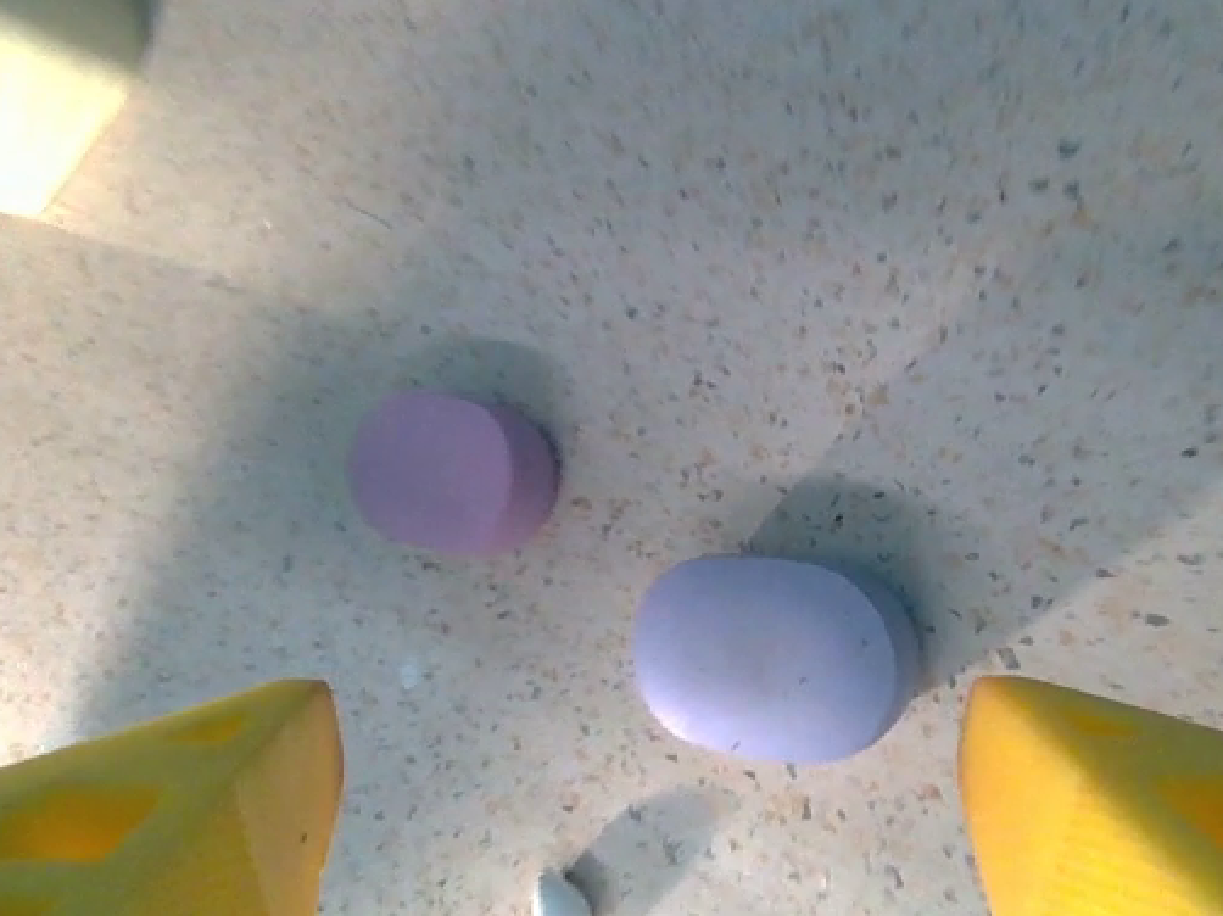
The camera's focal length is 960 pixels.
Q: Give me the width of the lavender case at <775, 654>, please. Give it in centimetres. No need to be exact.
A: around 4 cm
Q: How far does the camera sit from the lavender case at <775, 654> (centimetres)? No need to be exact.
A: around 19 cm
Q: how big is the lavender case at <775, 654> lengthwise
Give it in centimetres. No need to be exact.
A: around 6 cm
